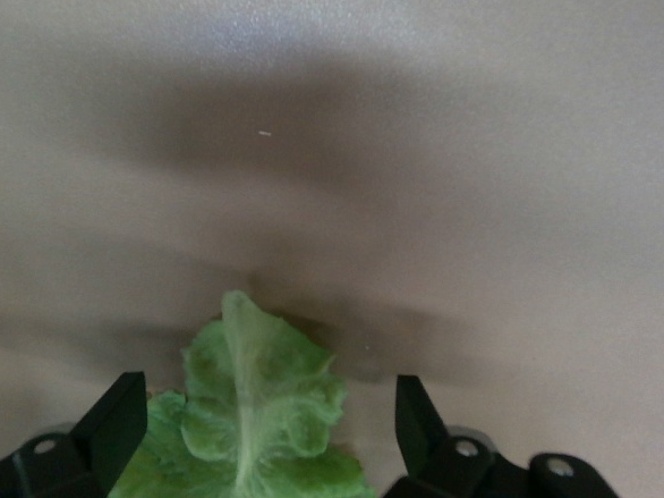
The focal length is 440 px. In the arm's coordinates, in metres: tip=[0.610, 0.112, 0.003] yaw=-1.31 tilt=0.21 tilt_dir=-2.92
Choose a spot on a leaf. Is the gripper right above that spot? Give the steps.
Leaf: at (250, 408)
Going straight down, the gripper lands at: (275, 387)
Gap right in the image ≈ -0.008 m
Gap up in the image ≈ -0.002 m
Image right, in the arm's axes = (cos(yaw), sin(yaw)) = (cos(-1.31), sin(-1.31)) = (0.258, -0.966)
Image up, in the arm's axes = (-sin(yaw), cos(yaw)) = (0.966, 0.258)
Move = gap right × image right + gap up × image up = -0.008 × (0.258, -0.966) + (-0.002) × (0.966, 0.258) = (-0.004, 0.007) m
Goal = tip + move = (0.610, 0.112) + (-0.004, 0.007) = (0.606, 0.119) m
Distance to move = √((-0.004)² + 0.007²) = 0.008 m
Lined up (within 0.02 m)? 0.008 < 0.02, so yes
